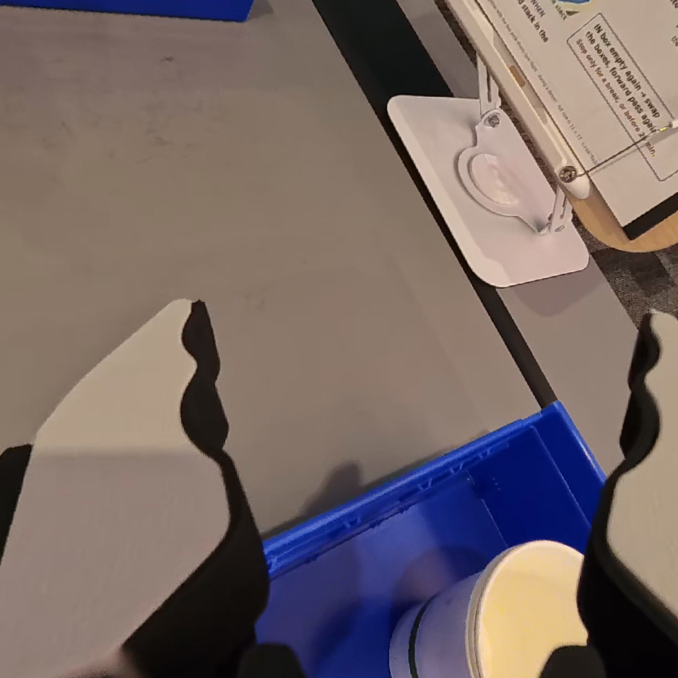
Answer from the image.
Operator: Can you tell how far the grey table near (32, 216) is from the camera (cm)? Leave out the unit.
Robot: 39.3
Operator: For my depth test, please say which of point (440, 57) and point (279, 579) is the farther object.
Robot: point (440, 57)
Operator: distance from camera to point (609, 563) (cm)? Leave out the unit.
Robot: 6.4
